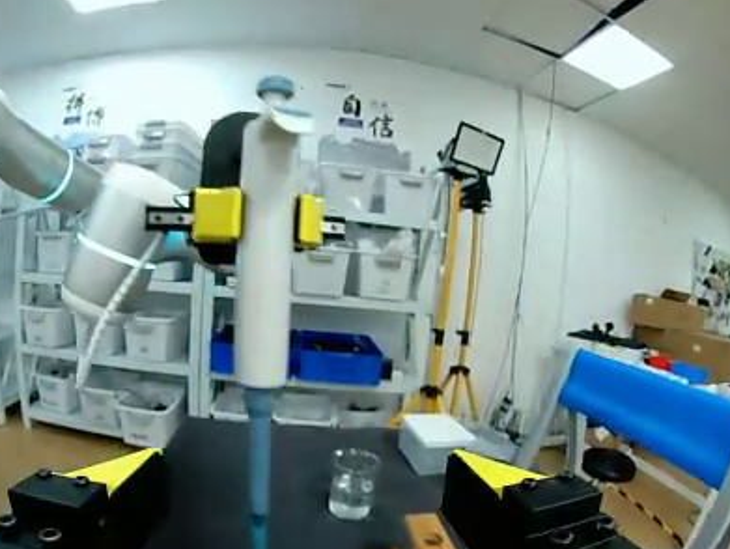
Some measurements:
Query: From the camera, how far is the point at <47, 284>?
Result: 204.0 cm
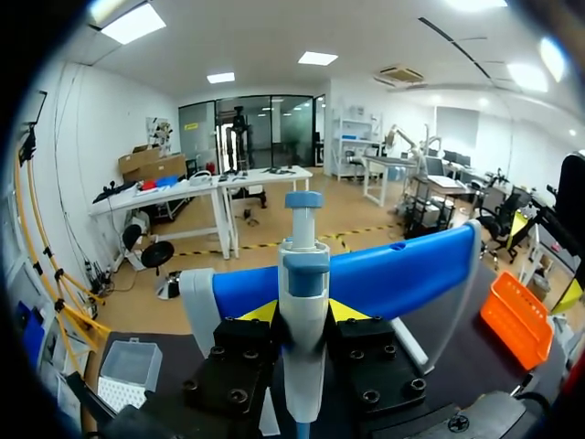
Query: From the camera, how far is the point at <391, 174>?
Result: 445.3 cm
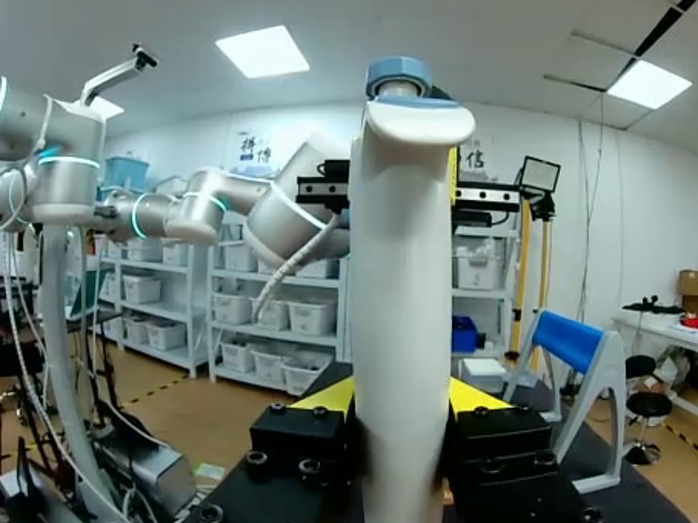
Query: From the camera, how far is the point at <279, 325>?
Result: 241.5 cm
